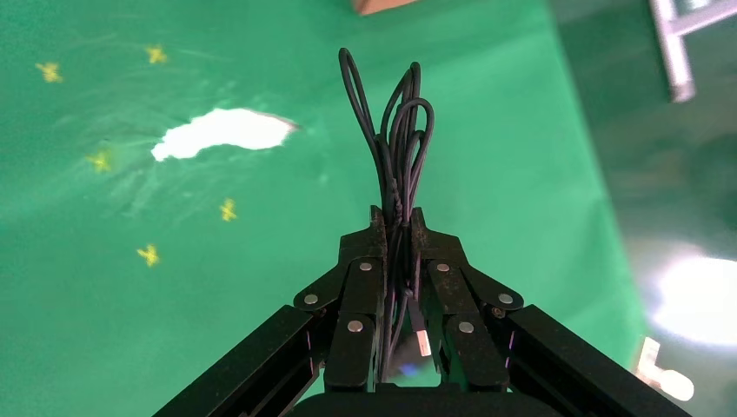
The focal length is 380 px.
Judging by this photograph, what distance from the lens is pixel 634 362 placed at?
1.390ft

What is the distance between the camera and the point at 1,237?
10.19 inches

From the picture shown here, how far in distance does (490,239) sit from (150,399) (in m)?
0.318

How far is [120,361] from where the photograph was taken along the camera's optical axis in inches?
11.11

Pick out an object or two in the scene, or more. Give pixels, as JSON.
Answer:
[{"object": "thin cable", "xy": [394, 130]}]

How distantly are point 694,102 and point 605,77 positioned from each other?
135mm

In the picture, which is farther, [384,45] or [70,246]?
[384,45]

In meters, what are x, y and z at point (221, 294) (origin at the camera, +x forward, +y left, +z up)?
(0.300, 0.119, -0.065)

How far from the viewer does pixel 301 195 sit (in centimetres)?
31.5

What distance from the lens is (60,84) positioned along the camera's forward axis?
0.265 metres

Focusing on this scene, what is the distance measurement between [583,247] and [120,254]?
427 mm

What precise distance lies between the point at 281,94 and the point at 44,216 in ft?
0.626

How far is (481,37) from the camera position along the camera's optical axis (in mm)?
356

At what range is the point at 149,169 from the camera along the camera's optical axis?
0.927 ft

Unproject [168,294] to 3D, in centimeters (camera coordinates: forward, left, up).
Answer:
(29.0, 15.6, -6.3)

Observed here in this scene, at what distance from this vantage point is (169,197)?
0.287 m

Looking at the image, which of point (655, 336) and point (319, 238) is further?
point (655, 336)

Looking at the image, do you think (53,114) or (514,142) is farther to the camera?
(514,142)
